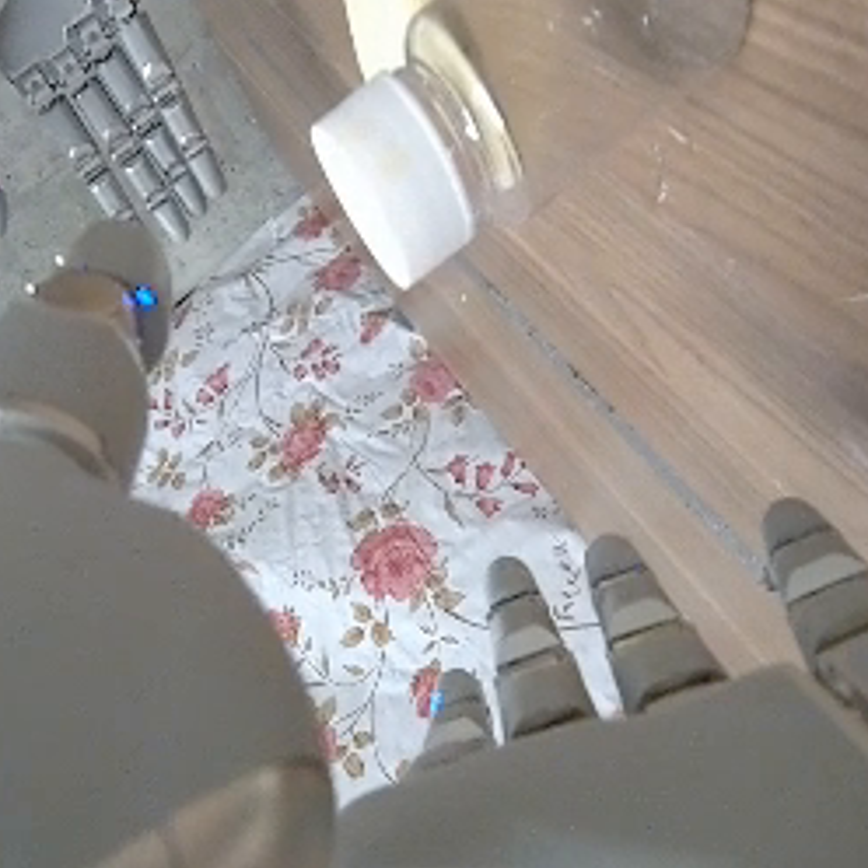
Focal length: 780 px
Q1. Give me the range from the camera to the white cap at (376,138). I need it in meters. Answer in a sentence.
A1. Seen from the camera, the white cap at (376,138) lies at a depth of 0.154 m.

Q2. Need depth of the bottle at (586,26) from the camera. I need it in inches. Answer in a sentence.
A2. The bottle at (586,26) sits 6.0 in from the camera.

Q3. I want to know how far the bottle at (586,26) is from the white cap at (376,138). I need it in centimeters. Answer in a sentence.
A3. The actual distance between the bottle at (586,26) and the white cap at (376,138) is close to 4.6 cm.

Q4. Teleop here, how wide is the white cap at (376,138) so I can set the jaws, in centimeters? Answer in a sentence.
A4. The width across the white cap at (376,138) works out to 2.4 cm.

